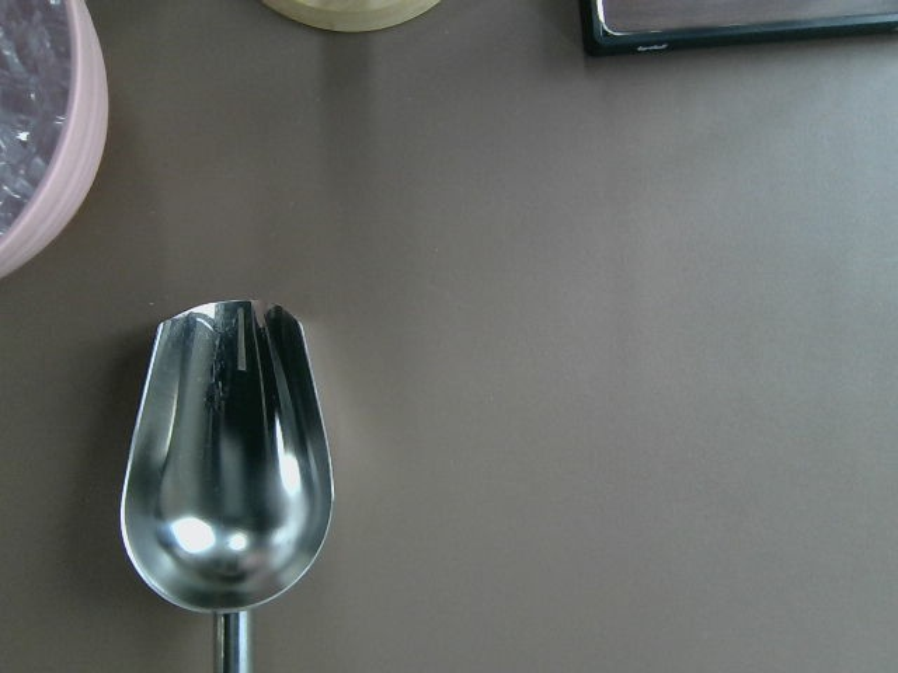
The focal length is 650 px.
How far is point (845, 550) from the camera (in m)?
0.363
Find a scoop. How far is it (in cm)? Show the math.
Position in the image: (229, 484)
Edges: (207, 611), (262, 305)
Apparent size = √((262 − 207)² + (611 − 305)²) = 311 px
Actual size ≈ 14.8 cm
Depth = focal length × actual size ÷ apparent size = 650 × 14.8 ÷ 311 = 30.9 cm
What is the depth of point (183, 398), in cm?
31.6
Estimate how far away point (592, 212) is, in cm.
35.0
